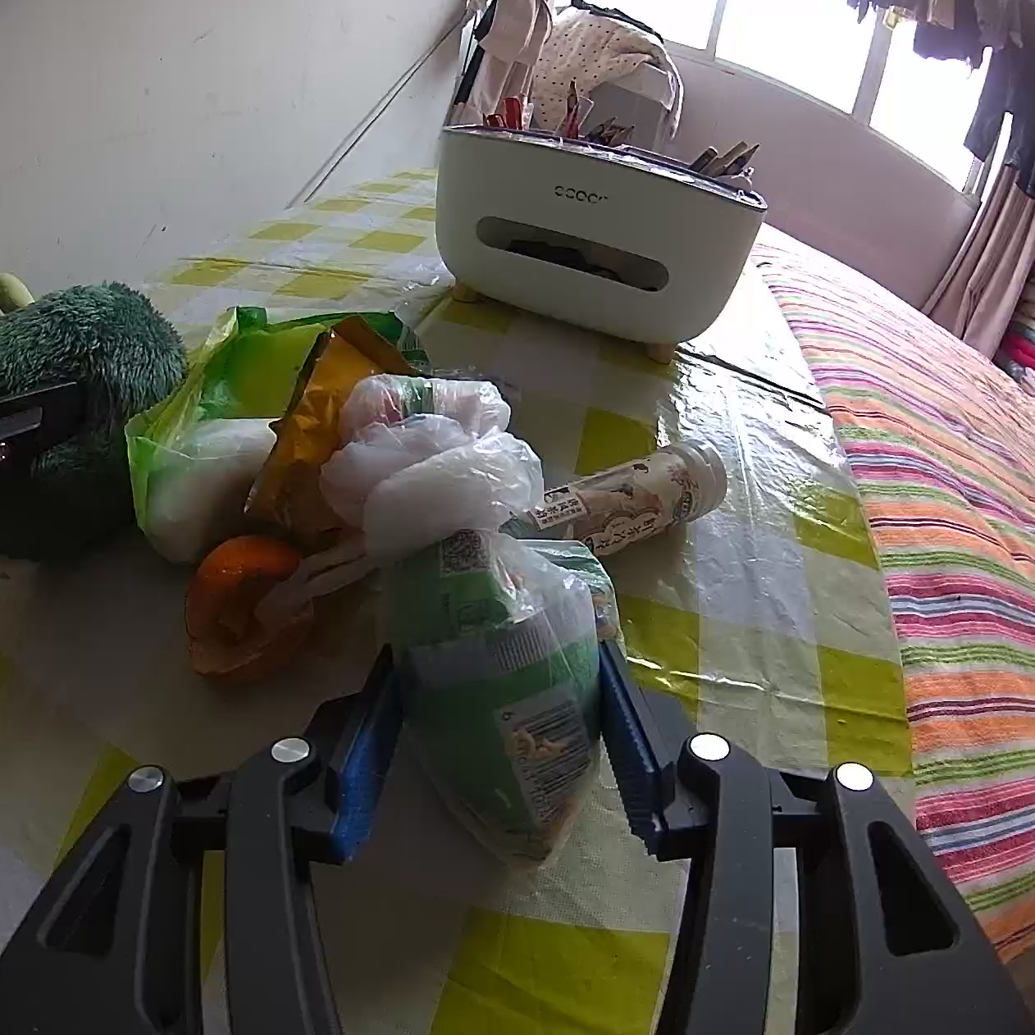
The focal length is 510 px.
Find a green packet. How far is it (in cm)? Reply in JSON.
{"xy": [492, 633], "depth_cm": 9.7}
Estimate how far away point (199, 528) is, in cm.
13.5
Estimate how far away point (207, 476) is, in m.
0.130
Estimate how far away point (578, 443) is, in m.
0.228
